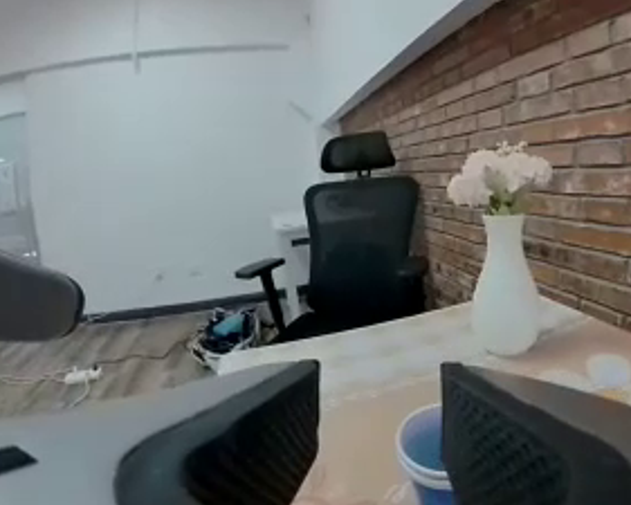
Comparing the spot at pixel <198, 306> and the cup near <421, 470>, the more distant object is the spot at pixel <198, 306>.
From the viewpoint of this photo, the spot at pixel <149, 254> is 2.72 m away.
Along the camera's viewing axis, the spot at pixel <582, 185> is 0.56 m out.
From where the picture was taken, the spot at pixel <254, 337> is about 2.13 m away.
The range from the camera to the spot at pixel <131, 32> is 2.31 m.
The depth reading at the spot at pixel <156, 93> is 2.45 m.
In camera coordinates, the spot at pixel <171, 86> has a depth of 2.45 m.
